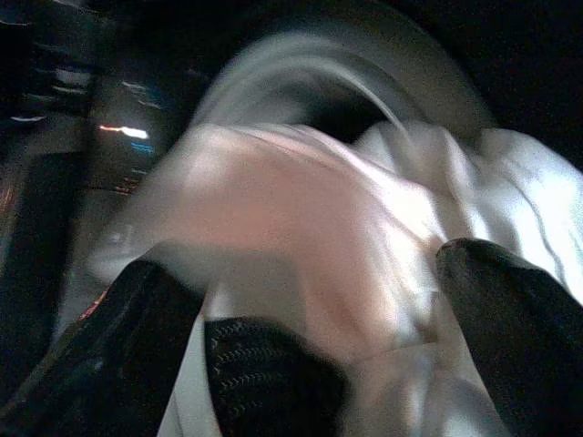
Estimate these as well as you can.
Which is closer to the camera if you compare the surface at (x=373, y=96) and the surface at (x=170, y=366)? -> the surface at (x=170, y=366)
Depth to the surface at (x=139, y=420), please. Report lengths in mm. -> 63 millimeters
distance the surface at (x=561, y=226) and the surface at (x=120, y=369)
Report lengths in mm. -> 125 millimeters
What's the straight distance from the surface at (x=420, y=275) over to the surface at (x=373, y=96) (mm)? -> 167 millimeters
If I'm looking through this camera, how far away is the surface at (x=561, y=226) (mm)? -> 113 millimeters
Determine whether the surface at (x=120, y=369) is located at a distance greater than 50 millimeters from the camera. (yes/no) -> yes
What distance is the surface at (x=420, y=275) from the camera at (mm)? -> 101 millimeters
